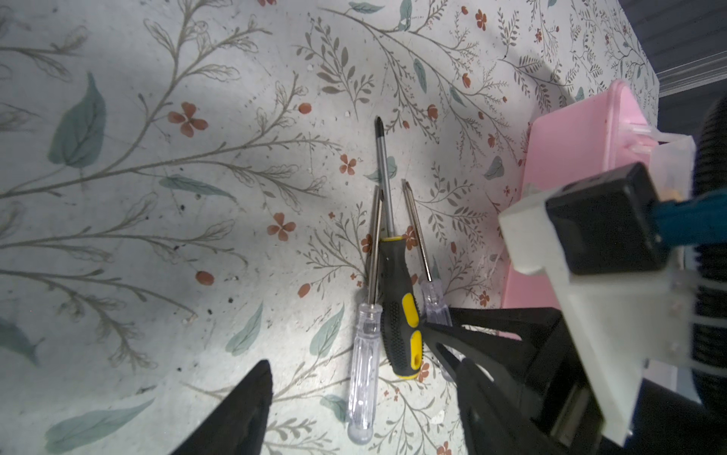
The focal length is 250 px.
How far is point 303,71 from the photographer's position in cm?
14.6

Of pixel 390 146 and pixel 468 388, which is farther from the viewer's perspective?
pixel 390 146

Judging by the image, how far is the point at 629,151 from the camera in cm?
27.6

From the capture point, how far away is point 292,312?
14.3 cm

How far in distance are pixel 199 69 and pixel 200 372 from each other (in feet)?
0.438

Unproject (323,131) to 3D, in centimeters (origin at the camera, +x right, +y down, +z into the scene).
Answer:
(-2.4, -5.3, 15.2)

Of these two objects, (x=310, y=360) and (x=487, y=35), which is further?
(x=487, y=35)

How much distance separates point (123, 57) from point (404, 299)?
0.571ft

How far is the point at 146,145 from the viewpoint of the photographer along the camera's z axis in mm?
110

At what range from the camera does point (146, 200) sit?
4.34 inches

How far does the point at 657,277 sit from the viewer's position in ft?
0.267

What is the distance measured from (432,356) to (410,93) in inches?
7.43

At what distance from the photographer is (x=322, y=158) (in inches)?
5.98

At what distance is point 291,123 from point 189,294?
0.096 m

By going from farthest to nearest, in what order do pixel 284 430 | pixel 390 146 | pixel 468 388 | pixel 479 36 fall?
pixel 479 36, pixel 390 146, pixel 284 430, pixel 468 388

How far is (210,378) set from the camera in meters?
0.123

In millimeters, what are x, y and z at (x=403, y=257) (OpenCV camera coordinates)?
(26, 18, 166)
